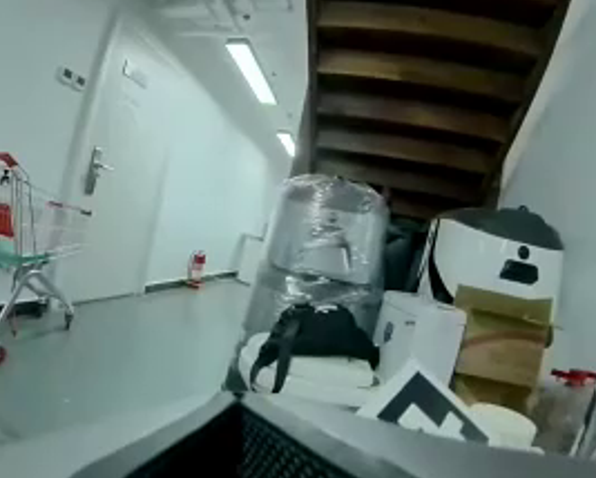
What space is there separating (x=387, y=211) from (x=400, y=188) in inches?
37.45

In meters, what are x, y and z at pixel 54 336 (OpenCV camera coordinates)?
(-1.311, 0.553, 1.516)

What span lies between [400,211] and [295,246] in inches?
53.04

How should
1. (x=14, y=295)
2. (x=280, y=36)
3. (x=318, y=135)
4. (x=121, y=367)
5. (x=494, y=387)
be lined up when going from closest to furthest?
(x=494, y=387), (x=14, y=295), (x=121, y=367), (x=318, y=135), (x=280, y=36)

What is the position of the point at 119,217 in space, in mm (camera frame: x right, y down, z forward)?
(-1372, -161, 2362)

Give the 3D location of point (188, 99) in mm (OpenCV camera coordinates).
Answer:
(-1022, -1350, 2958)

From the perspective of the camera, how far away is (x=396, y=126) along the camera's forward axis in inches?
83.75

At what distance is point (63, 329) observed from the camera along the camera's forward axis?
1630mm

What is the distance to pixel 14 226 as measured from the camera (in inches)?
44.96

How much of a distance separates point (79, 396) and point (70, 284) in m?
1.109

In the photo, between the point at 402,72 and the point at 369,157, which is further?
the point at 369,157

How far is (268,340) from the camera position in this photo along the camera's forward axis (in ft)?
3.418

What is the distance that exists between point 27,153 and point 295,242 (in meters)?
1.531

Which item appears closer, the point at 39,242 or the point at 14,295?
the point at 14,295

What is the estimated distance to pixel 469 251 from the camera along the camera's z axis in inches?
50.65

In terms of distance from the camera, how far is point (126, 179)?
92.14 inches

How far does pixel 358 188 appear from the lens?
1478 mm

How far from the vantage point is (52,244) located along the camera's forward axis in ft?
5.647

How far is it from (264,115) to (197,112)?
1.628 metres

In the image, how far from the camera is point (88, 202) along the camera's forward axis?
1.995 meters

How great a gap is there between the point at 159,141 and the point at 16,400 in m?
2.284

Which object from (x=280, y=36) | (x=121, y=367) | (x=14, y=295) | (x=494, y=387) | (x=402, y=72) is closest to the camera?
(x=494, y=387)

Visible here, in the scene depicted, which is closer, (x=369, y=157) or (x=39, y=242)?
(x=39, y=242)
